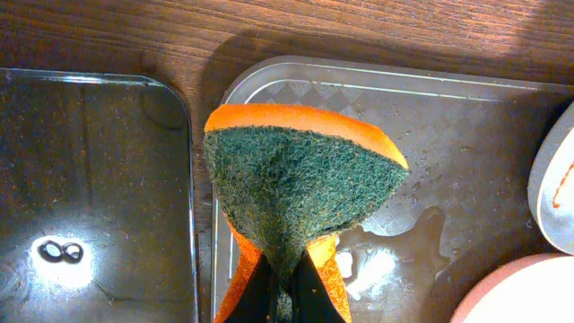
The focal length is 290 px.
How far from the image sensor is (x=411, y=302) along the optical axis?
0.879 ft

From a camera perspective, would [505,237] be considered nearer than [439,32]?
No

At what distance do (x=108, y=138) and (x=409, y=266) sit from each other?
0.256 m

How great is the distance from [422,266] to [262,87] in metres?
0.206

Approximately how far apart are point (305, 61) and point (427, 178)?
13.3 cm

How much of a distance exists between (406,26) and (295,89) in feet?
0.276

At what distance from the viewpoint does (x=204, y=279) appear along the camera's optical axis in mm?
229

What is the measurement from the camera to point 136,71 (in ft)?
0.589

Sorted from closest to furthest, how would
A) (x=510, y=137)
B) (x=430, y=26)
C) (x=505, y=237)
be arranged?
(x=430, y=26) < (x=510, y=137) < (x=505, y=237)

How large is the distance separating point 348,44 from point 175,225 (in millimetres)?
175

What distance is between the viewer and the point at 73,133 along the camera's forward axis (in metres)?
0.184

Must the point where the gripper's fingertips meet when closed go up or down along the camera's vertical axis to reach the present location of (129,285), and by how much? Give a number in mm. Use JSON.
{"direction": "down", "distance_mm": 62}

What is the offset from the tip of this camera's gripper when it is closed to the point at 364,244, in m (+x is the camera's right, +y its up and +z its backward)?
(0.064, -0.035, -0.145)

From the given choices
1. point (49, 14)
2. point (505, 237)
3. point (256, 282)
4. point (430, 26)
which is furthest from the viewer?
point (505, 237)

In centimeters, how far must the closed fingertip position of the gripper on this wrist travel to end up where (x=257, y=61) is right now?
13.5

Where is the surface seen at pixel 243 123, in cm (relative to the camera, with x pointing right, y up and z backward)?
(-1.2, 1.1, -8.2)

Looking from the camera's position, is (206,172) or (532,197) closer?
(206,172)

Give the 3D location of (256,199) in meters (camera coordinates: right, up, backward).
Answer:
(-0.009, -0.011, -0.087)

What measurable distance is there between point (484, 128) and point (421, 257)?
0.119m

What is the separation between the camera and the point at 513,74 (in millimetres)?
210

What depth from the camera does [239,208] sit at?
0.090 m

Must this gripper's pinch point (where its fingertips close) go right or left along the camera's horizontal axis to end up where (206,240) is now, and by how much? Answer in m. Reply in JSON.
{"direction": "left", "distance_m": 0.060}

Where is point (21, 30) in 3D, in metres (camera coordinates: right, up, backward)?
(-0.153, 0.075, -0.166)

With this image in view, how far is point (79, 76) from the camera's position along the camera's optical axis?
0.574 feet

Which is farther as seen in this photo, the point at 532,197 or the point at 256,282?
the point at 532,197

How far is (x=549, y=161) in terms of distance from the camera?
205 millimetres

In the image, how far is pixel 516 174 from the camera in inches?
9.34
